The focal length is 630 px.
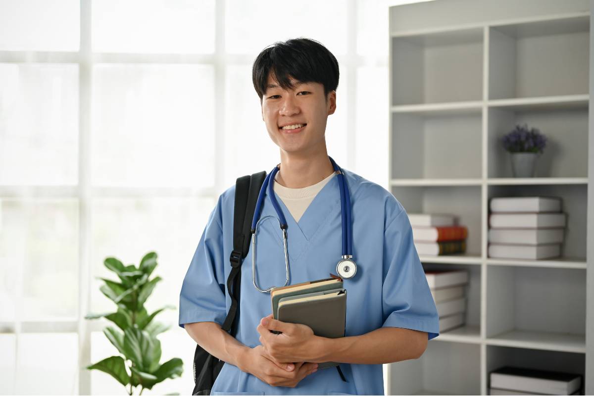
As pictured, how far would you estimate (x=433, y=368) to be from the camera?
310cm

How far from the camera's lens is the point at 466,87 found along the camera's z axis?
121 inches

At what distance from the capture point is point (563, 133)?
2822 millimetres

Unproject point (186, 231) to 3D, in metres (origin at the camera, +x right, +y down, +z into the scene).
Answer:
(-0.62, 0.19, 3.51)

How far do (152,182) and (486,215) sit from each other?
1824mm

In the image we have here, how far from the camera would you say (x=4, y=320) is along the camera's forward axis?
11.3 feet

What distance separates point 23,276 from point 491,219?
2473 millimetres

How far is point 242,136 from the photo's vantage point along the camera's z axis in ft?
11.4

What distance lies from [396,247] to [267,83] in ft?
1.62

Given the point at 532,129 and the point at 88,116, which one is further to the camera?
the point at 88,116

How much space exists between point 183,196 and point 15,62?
116cm

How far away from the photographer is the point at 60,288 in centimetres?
350

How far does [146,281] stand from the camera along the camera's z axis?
3.03 meters

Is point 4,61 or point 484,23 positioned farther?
point 4,61

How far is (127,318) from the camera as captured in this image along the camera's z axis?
121 inches

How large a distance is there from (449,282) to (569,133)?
85 centimetres

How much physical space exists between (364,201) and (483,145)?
1329 mm

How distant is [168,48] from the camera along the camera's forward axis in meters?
3.49

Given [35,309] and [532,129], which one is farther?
[35,309]

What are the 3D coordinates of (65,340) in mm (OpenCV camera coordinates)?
(-1284, 788, 3494)

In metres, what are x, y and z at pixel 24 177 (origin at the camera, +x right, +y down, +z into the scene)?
(-1.50, -0.11, 3.47)
